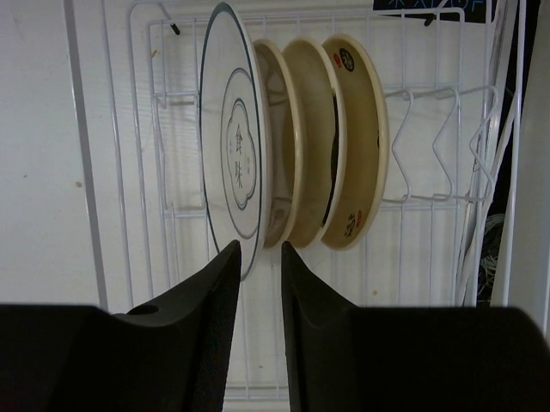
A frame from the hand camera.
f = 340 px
The real-world distance between the dish rack at pixel <430, 129> and pixel <306, 234> is approximately 19.0 centimeters.
Looking through the camera, pixel <161, 180> is about 33.5 centimeters away.
Measured from the camera, the dish rack at pixel <430, 129> is 32.1 centimeters away.
From where the picture was taken, pixel <88, 77> is about 32.2 centimeters away.
Measured from the camera, pixel <436, 87> is 31.4 centimeters away.
In this image, the depth of pixel <286, 193> is roughly 19.8 centimeters.
In this photo, of pixel <306, 234> and pixel <418, 386>, the more distant one is pixel <306, 234>.
In this image, the depth of pixel <248, 296> is roughly 35.0 centimeters.
